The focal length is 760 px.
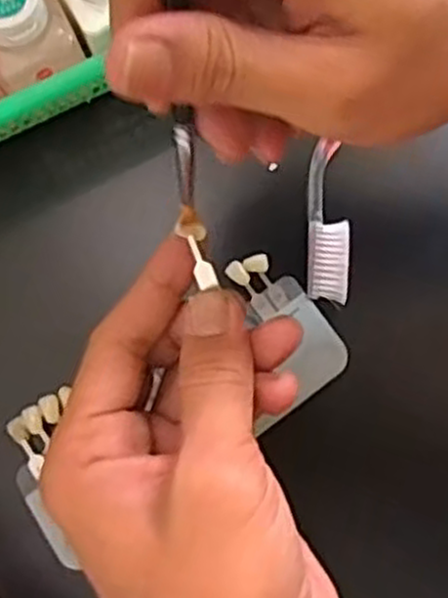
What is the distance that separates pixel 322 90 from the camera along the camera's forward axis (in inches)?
7.90

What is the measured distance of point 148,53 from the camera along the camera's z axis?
7.34 inches

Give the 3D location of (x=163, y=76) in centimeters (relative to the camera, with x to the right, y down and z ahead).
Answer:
(-1.6, -5.8, 19.3)

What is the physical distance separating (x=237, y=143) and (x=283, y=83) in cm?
4.0

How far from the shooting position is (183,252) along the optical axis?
0.900 feet

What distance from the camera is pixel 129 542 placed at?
238mm

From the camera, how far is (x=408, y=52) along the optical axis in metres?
0.198

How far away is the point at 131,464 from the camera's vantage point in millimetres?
254

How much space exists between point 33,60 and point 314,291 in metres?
0.168

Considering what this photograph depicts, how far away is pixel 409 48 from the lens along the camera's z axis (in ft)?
0.647

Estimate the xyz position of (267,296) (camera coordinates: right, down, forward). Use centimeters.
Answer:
(2.0, -0.3, 35.6)

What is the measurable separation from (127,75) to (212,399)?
107 millimetres

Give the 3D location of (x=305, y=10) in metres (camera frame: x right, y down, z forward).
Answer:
(0.023, -0.081, 0.203)

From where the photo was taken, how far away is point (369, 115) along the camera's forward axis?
20.6 cm

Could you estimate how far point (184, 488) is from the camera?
9.00 inches
